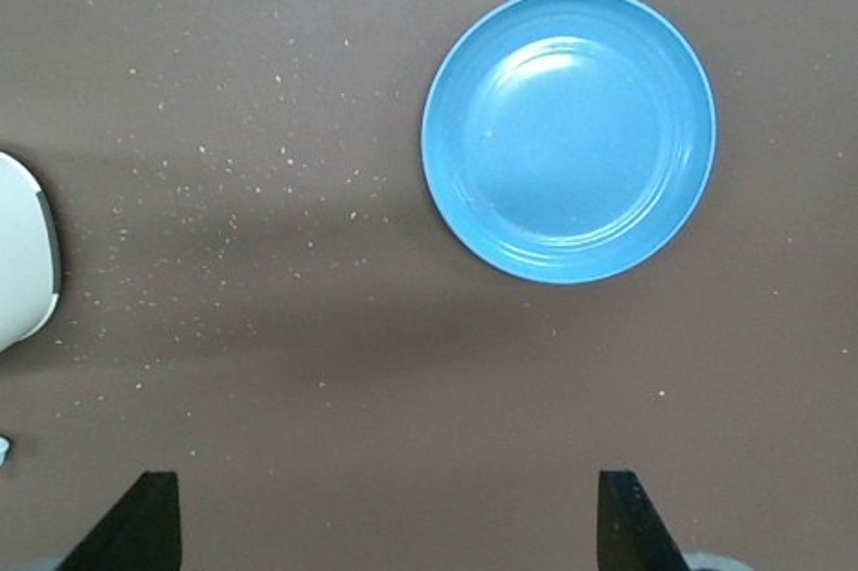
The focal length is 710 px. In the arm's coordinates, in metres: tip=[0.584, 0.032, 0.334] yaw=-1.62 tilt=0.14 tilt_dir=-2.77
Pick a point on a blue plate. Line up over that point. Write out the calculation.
Blue plate: pixel (570, 118)
Where the gripper would land: (393, 204)
Error right in the image ≈ 0.122 m
Error up in the image ≈ 0.057 m
Image right, in the arm's axes = (cos(yaw), sin(yaw)) = (cos(-1.62), sin(-1.62)) = (-0.049, -0.999)
Image up, in the arm's axes = (-sin(yaw), cos(yaw)) = (0.999, -0.049)
Move = error right × image right + error up × image up = 0.122 × (-0.049, -0.999) + 0.057 × (0.999, -0.049) = (0.051, -0.125) m
New position = tip + move = (0.584, 0.032) + (0.051, -0.125) = (0.635, -0.093) m
Distance to move = √(0.051² + (-0.125)²) = 0.135 m
Lined up to begin with (within 0.02 m)? 0.135 ≥ 0.02, so no
